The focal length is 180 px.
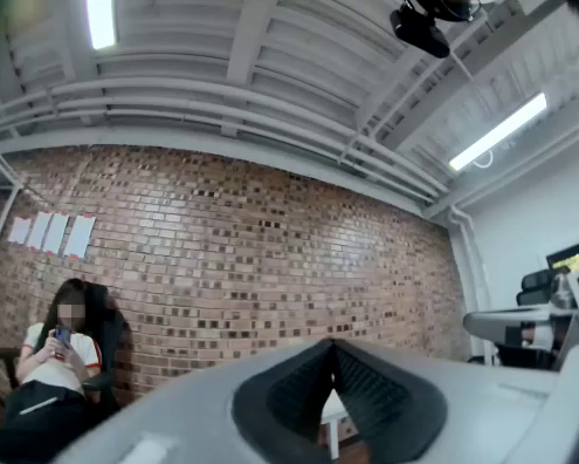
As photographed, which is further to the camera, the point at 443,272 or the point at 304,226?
the point at 443,272

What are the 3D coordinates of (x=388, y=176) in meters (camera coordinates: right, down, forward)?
(1.096, -0.660, 1.754)

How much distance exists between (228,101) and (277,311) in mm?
1607

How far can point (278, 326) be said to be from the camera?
3.268ft

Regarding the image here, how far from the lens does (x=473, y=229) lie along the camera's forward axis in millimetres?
1650

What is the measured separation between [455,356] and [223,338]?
8.434ft

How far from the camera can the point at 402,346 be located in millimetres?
1133

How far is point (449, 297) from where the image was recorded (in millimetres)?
1592

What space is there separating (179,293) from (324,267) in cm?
96.5

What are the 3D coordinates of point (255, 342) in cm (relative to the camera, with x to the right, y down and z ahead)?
(-22.0, 63.9, 91.8)

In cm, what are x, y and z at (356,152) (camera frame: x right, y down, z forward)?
(57.1, -72.4, 144.3)

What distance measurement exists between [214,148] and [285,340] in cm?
155.6

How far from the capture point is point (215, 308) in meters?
0.94

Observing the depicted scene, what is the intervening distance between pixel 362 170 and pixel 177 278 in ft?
5.71

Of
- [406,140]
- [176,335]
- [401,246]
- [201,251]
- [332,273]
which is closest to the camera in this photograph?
[176,335]

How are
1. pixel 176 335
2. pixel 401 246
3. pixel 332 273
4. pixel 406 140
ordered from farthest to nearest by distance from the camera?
1. pixel 401 246
2. pixel 406 140
3. pixel 332 273
4. pixel 176 335

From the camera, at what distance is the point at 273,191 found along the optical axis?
1411 mm

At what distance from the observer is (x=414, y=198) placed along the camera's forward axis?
7.134 feet

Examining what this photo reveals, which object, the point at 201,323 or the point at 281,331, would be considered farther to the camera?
the point at 281,331

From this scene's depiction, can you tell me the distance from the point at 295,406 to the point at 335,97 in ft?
6.17

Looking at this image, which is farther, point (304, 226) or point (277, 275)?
point (304, 226)

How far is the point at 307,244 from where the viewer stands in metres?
1.30

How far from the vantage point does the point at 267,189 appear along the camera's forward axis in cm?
140.4
